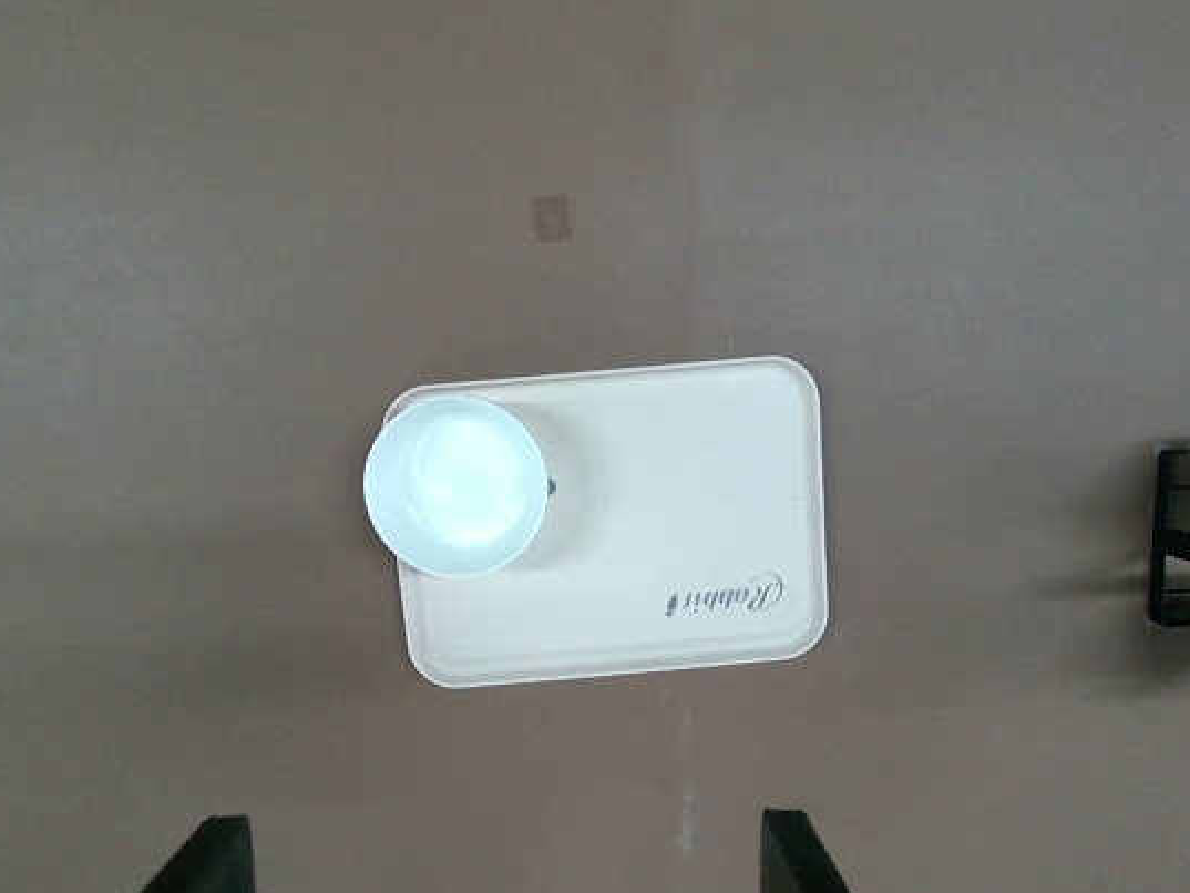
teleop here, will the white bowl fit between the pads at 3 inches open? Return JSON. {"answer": false}
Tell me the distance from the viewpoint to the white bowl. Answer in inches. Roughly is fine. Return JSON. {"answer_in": 23}
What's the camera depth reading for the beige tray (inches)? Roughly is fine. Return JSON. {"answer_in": 24}
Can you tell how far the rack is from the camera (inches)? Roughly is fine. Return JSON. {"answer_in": 24}
